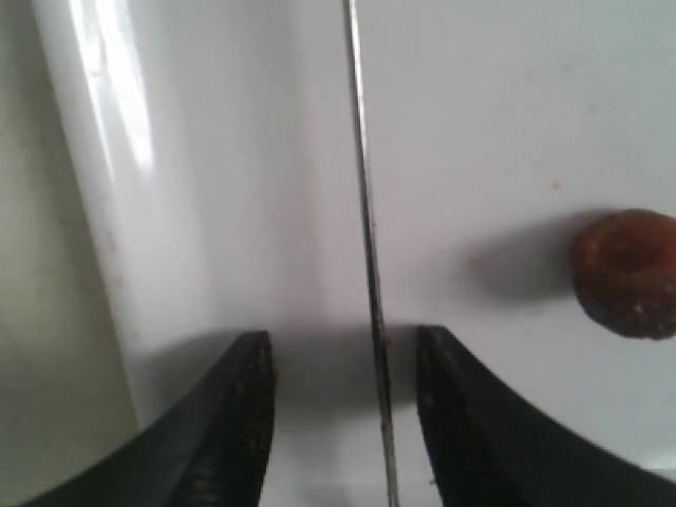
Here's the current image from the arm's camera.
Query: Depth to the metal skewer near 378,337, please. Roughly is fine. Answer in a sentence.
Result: The depth is 12 cm.
